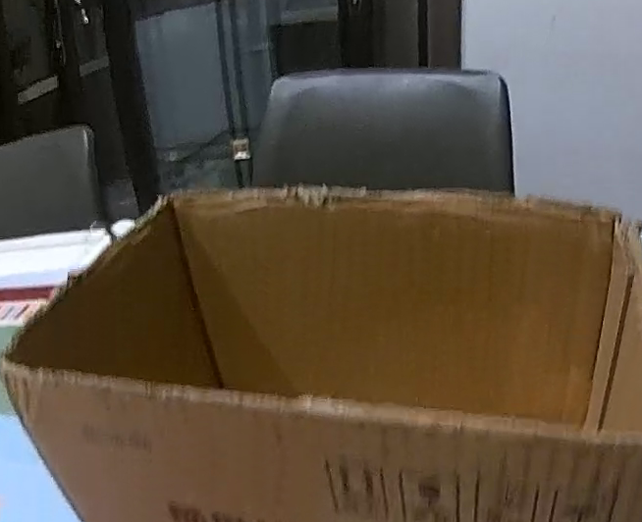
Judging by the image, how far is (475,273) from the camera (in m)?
0.28

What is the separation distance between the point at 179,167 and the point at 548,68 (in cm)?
103.7

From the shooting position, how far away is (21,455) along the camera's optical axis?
391 millimetres

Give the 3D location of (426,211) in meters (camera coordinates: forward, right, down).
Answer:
(0.278, 0.048, -0.023)

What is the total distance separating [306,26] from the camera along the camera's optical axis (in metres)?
1.43

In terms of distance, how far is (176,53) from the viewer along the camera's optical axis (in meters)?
1.56

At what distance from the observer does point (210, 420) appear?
171 mm

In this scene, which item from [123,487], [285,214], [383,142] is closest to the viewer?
[123,487]

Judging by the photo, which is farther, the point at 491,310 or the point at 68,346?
the point at 491,310

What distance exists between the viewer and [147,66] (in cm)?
160.8

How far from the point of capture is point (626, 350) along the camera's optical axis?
215 mm

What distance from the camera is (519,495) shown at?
0.479 ft

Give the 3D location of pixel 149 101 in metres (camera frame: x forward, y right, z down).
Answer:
(1.659, -0.501, -0.469)

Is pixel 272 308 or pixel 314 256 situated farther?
pixel 272 308

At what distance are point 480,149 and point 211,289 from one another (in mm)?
586

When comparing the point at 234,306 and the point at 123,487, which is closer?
the point at 123,487

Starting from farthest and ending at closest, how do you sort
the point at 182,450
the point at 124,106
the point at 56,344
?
1. the point at 124,106
2. the point at 56,344
3. the point at 182,450

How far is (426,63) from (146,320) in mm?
1130

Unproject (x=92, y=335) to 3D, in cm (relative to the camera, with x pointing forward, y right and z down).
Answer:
(26.6, -10.6, 2.8)

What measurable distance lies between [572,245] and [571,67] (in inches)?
42.38

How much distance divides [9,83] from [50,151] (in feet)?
4.36

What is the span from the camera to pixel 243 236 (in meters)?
0.32

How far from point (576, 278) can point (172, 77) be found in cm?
153.5
